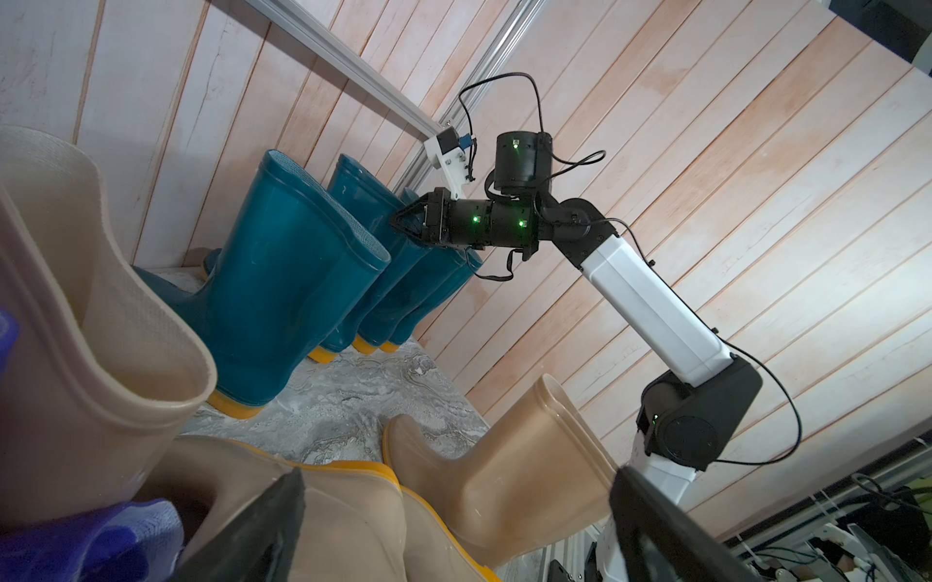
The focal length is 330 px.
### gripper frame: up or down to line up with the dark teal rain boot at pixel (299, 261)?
down

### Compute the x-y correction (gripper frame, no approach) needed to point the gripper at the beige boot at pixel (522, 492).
7.7 centimetres to the right; 27.9 centimetres down

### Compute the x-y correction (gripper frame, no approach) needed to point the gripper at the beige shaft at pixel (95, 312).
17.6 centimetres to the left; 1.1 centimetres up

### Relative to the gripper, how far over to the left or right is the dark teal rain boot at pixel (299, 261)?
15.8 centimetres to the left

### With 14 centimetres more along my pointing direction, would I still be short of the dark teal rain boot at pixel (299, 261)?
yes

